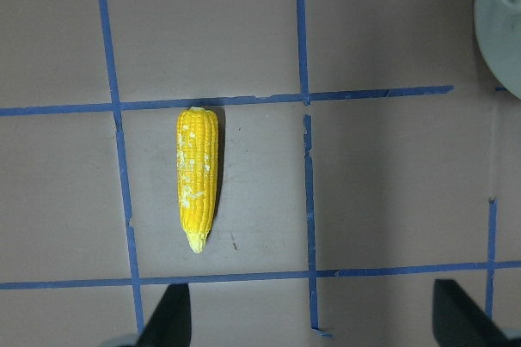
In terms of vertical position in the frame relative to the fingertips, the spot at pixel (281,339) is further down.
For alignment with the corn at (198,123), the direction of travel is left.
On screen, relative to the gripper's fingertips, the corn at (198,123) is higher.
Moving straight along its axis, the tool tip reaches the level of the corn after 30.6 cm.
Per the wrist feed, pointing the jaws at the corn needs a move up.
